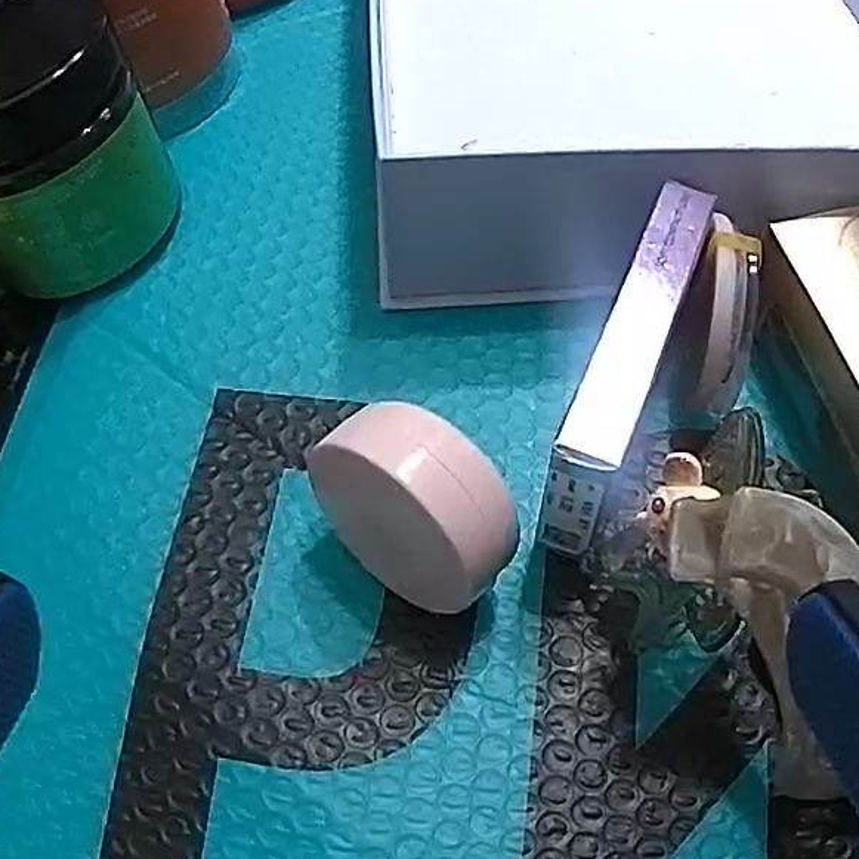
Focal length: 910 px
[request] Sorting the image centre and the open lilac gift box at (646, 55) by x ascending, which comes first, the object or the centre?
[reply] the centre
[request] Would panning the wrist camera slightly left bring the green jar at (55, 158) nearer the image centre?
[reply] yes
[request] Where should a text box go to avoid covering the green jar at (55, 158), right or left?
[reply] right
